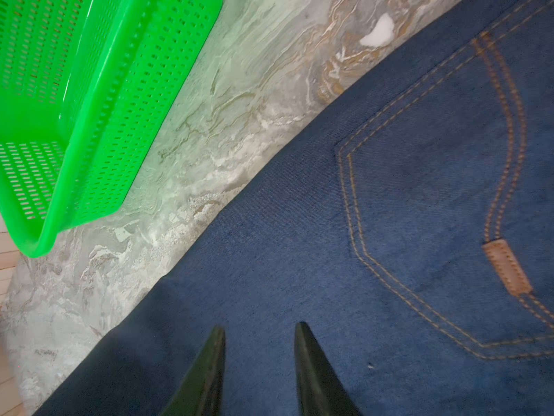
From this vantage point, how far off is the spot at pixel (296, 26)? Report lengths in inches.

7.5

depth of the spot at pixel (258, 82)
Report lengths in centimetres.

20.7

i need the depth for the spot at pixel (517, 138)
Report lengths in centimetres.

13.6

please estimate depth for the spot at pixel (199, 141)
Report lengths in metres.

0.240

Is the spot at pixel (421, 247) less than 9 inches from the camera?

Yes

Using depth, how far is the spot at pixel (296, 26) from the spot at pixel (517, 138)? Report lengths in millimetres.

163

